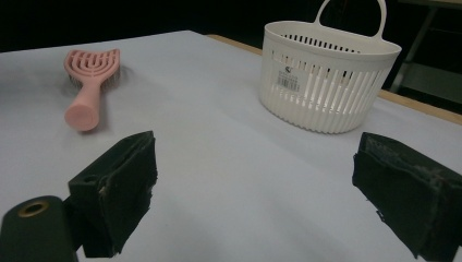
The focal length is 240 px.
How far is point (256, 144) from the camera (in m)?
0.266
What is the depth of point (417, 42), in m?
1.360
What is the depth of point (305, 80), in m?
0.260
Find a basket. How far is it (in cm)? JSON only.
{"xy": [326, 64], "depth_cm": 24.1}
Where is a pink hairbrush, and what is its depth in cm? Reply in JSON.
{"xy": [92, 68], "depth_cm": 33.6}
